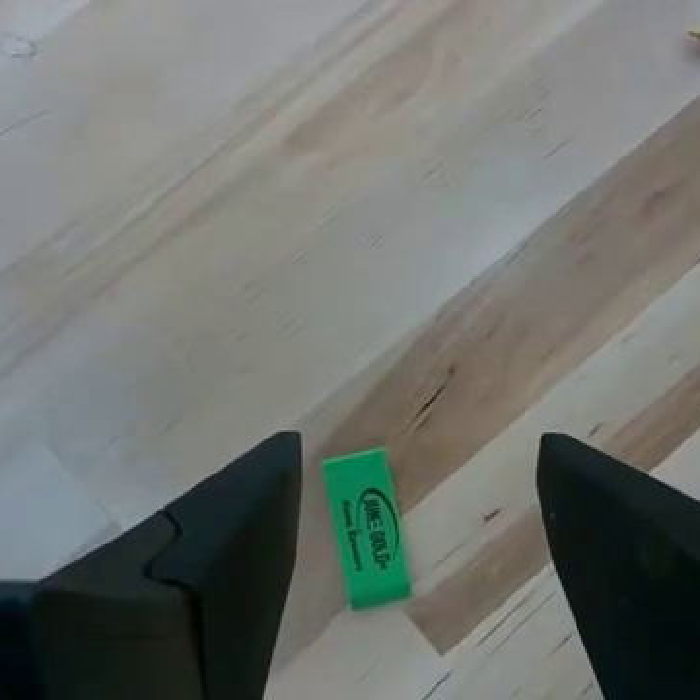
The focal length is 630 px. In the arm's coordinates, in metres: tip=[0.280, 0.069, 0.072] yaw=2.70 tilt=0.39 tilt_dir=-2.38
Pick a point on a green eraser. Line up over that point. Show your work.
Green eraser: at (366, 522)
Where the gripper would land: (367, 421)
Gap right in the picture ~ -0.002 m
Gap up in the picture ~ -0.029 m
Picture right, in the arm's axes = (cos(yaw), sin(yaw)) = (cos(2.70), sin(2.70)) = (-0.904, 0.427)
Picture up, in the arm's axes = (-sin(yaw), cos(yaw)) = (-0.427, -0.904)
Move = gap right * picture right + gap up * picture up = -0.002 * (-0.904, 0.427) + (-0.029) * (-0.427, -0.904) = (0.014, 0.025) m
New position = tip + move = (0.280, 0.069) + (0.014, 0.025) = (0.294, 0.094) m
Distance to move = sqrt(0.014**2 + 0.025**2) = 0.029 m
Lined up before moving (within 0.02 m)? 0.029 >= 0.02, so no
